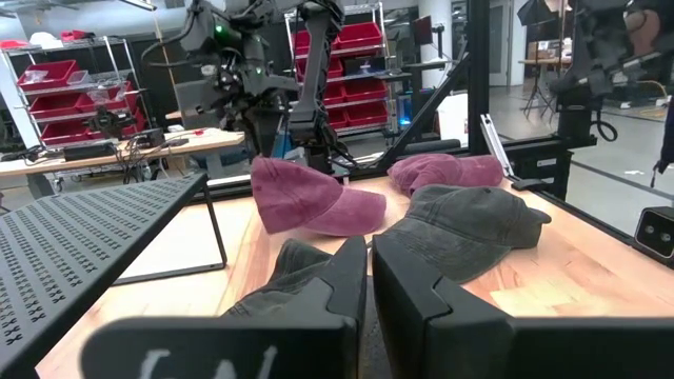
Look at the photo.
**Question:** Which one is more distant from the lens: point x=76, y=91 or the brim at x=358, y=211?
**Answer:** point x=76, y=91

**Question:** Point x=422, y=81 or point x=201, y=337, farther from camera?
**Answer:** point x=422, y=81

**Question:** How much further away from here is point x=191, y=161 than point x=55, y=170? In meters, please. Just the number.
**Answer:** 0.48

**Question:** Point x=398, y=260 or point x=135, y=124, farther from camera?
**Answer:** point x=135, y=124

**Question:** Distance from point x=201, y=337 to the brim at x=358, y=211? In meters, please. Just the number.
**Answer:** 0.50

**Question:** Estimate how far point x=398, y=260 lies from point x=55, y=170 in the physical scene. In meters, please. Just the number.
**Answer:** 2.47

